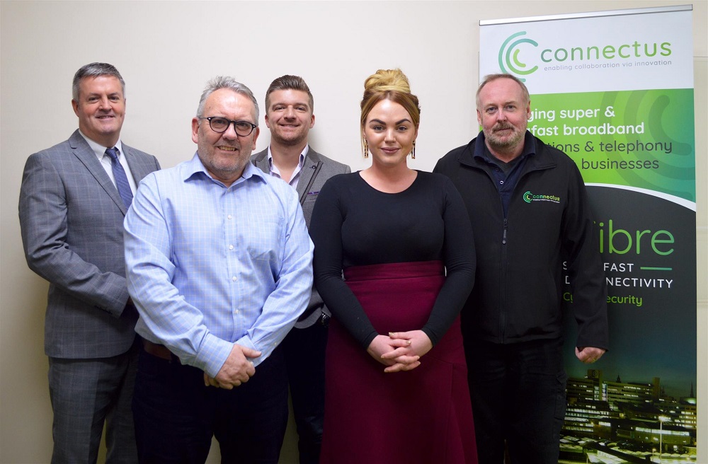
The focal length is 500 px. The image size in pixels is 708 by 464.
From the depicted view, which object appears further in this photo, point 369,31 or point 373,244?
point 369,31

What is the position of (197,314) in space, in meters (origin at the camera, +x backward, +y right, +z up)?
(-1.64, -0.51, -0.27)

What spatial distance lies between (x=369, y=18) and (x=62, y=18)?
1814 mm

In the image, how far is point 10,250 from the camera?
2965 mm

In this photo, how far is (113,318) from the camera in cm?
222

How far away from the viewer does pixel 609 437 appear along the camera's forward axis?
2543mm

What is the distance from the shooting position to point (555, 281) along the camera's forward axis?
86.2 inches

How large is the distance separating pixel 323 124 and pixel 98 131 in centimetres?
118

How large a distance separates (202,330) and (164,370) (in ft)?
0.85

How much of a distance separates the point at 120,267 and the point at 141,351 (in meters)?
0.52

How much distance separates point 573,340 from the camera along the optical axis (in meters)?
2.55

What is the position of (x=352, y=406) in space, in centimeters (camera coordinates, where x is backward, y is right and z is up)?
(-182, -1, -64)

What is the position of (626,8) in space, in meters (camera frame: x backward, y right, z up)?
(-2.61, 1.42, 1.17)

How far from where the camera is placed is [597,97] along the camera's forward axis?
2.58 m

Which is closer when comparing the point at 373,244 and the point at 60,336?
the point at 373,244

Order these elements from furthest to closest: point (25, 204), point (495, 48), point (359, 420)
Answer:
point (495, 48)
point (25, 204)
point (359, 420)

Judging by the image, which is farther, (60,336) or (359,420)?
(60,336)

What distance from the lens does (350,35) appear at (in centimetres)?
288

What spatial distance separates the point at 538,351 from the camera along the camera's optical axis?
216cm

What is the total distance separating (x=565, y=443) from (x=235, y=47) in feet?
9.30

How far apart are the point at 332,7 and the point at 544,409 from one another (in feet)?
7.85

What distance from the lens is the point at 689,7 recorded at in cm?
247

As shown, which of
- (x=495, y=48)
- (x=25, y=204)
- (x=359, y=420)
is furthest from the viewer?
(x=495, y=48)
